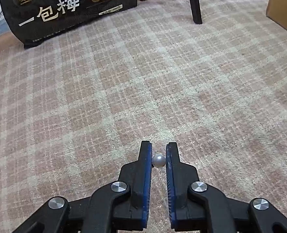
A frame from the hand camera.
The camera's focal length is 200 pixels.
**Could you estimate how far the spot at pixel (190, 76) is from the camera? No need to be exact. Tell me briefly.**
Looks like 23cm.

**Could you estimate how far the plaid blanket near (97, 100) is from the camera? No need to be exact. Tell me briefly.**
Looks like 23cm.

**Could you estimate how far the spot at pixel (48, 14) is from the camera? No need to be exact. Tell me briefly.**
Looks like 27cm.

